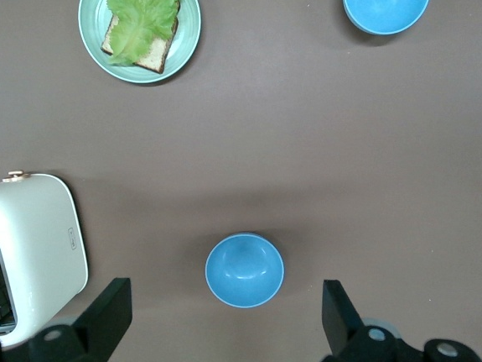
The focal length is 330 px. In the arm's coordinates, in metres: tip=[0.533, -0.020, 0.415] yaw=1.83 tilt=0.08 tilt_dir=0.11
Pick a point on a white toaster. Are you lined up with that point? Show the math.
White toaster: pixel (33, 267)
Going straight down, the gripper lands at: (246, 160)
Gap right in the image: about -0.299 m
Gap up in the image: about -0.122 m
Image right, in the arm's axes = (cos(yaw), sin(yaw)) = (cos(1.83), sin(1.83)) = (-0.256, 0.967)
Image up, in the arm's axes = (-sin(yaw), cos(yaw)) = (-0.967, -0.256)
Move = gap right * image right + gap up * image up = -0.299 * (-0.256, 0.967) + (-0.122) * (-0.967, -0.256) = (0.195, -0.258) m
New position = tip + move = (0.533, -0.020) + (0.195, -0.258) = (0.728, -0.278) m
Length of the move = sqrt(0.195^2 + (-0.258)^2) = 0.323 m
Lined up (within 0.02 m)? 0.323 >= 0.02, so no
